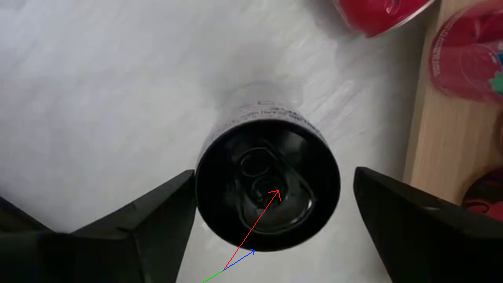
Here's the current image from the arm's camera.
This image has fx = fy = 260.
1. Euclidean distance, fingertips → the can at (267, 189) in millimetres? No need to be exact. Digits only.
7
